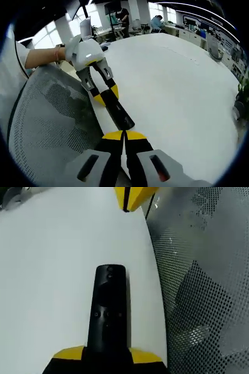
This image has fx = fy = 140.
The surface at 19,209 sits 31 cm from the camera.
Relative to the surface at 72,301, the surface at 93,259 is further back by 4 cm.
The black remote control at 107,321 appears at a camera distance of 12 cm.
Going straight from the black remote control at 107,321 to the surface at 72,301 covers 6 cm.
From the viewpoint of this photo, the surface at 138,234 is 24 cm away.
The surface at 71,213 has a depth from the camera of 28 cm.
